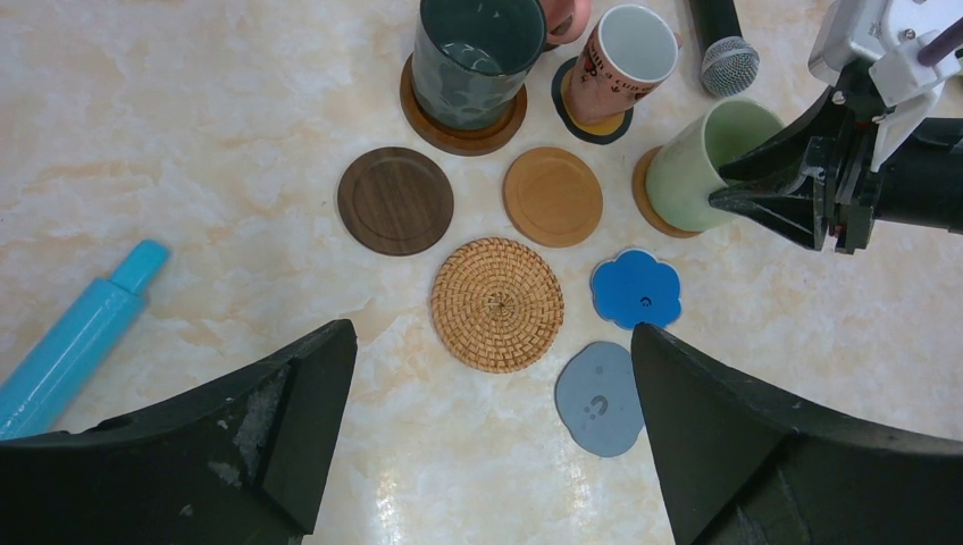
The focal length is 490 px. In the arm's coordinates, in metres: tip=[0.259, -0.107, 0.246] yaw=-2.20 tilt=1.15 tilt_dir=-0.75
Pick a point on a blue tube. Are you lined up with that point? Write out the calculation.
Blue tube: at (44, 383)
Where the gripper would land if lowered vertically: (412, 378)
Gap right in the picture ≈ -0.217 m
Gap up in the picture ≈ -0.008 m
Picture right, in the arm's axes = (cos(yaw), sin(yaw)) = (cos(-2.20), sin(-2.20)) = (-0.589, -0.808)
Picture up, in the arm's axes = (-sin(yaw), cos(yaw)) = (0.808, -0.589)
Move = gap right × picture right + gap up × picture up = -0.217 × (-0.589, -0.808) + (-0.008) × (0.808, -0.589) = (0.121, 0.180) m
Target = tip + move = (0.259, -0.107) + (0.121, 0.180) = (0.380, 0.073) m
Distance to move = √(0.121² + 0.180²) = 0.217 m
Lined up (within 0.02 m)? 0.217 ≥ 0.02, so no
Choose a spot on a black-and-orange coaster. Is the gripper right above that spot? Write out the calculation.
Black-and-orange coaster: at (600, 133)
Where the gripper would land if lowered vertically: (412, 378)
Gap right in the picture ≈ 0.161 m
Gap up in the picture ≈ 0.222 m
Picture right, in the arm's axes = (cos(yaw), sin(yaw)) = (cos(-2.20), sin(-2.20)) = (-0.589, -0.808)
Picture up, in the arm's axes = (-sin(yaw), cos(yaw)) = (0.808, -0.589)
Move = gap right × picture right + gap up × picture up = 0.161 × (-0.589, -0.808) + 0.222 × (0.808, -0.589) = (0.085, -0.261) m
Target = tip + move = (0.259, -0.107) + (0.085, -0.261) = (0.344, -0.368) m
Distance to move = √(0.085² + (-0.261)²) = 0.274 m
Lined up (within 0.02 m)? 0.274 ≥ 0.02, so no
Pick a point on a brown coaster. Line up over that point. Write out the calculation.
Brown coaster: at (496, 292)
Where the gripper would land if lowered vertically: (412, 378)
Gap right in the picture ≈ 0.063 m
Gap up in the picture ≈ 0.068 m
Picture right, in the arm's axes = (cos(yaw), sin(yaw)) = (cos(-2.20), sin(-2.20)) = (-0.589, -0.808)
Picture up, in the arm's axes = (-sin(yaw), cos(yaw)) = (0.808, -0.589)
Move = gap right × picture right + gap up × picture up = 0.063 × (-0.589, -0.808) + 0.068 × (0.808, -0.589) = (0.018, -0.091) m
Target = tip + move = (0.259, -0.107) + (0.018, -0.091) = (0.277, -0.198) m
Distance to move = √(0.018² + (-0.091)²) = 0.093 m
Already lined up (within 0.02 m)? 0.093 ≥ 0.02, so no
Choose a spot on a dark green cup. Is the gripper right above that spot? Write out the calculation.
Dark green cup: at (479, 39)
Where the gripper would land if lowered vertically: (412, 378)
Gap right in the picture ≈ 0.038 m
Gap up in the picture ≈ 0.269 m
Picture right, in the arm's axes = (cos(yaw), sin(yaw)) = (cos(-2.20), sin(-2.20)) = (-0.589, -0.808)
Picture up, in the arm's axes = (-sin(yaw), cos(yaw)) = (0.808, -0.589)
Move = gap right × picture right + gap up × picture up = 0.038 × (-0.589, -0.808) + 0.269 × (0.808, -0.589) = (0.195, -0.189) m
Target = tip + move = (0.259, -0.107) + (0.195, -0.189) = (0.454, -0.296) m
Distance to move = √(0.195² + (-0.189)²) = 0.272 m
Lined up (within 0.02 m)? 0.272 ≥ 0.02, so no
